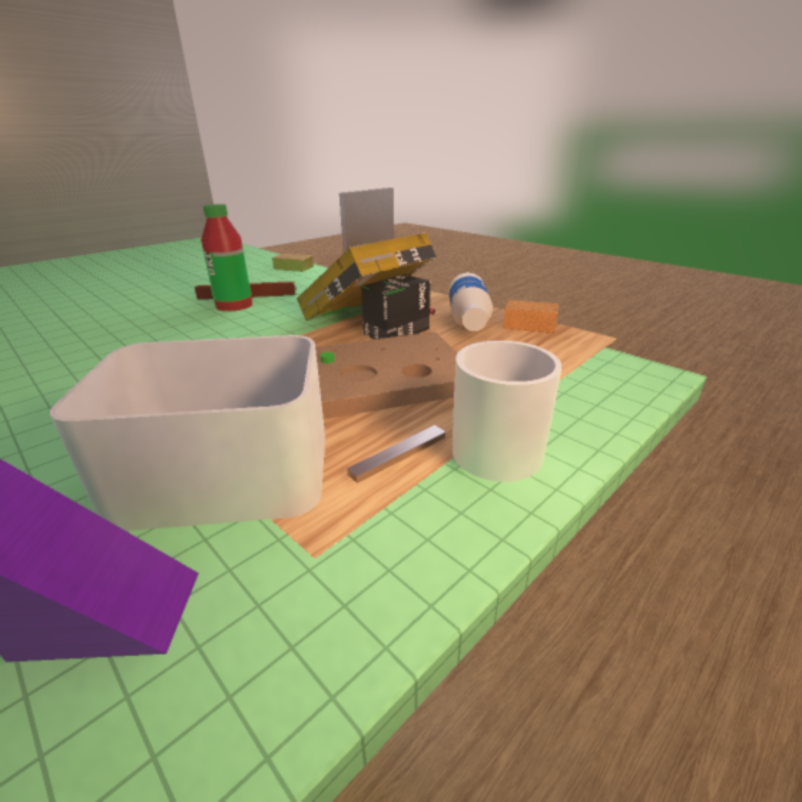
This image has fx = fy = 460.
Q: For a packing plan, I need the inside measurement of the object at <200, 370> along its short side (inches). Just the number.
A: 4.2
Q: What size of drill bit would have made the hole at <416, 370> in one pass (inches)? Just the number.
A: 1.2
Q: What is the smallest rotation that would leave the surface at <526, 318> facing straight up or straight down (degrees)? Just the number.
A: 89
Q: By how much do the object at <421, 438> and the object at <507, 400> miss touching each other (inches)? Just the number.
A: 0.4
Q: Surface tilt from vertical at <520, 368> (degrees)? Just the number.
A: 0
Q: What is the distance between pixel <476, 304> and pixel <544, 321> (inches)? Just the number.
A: 3.7
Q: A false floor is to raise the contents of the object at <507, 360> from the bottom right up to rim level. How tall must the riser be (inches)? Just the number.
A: 3.1
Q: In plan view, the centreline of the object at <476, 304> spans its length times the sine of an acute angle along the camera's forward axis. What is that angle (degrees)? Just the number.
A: 88
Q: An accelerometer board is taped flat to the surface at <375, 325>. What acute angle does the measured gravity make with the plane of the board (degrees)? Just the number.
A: 0
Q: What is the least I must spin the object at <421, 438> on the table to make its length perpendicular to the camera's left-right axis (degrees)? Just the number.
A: 51
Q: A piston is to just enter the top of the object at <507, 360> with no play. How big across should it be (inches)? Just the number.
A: 2.6
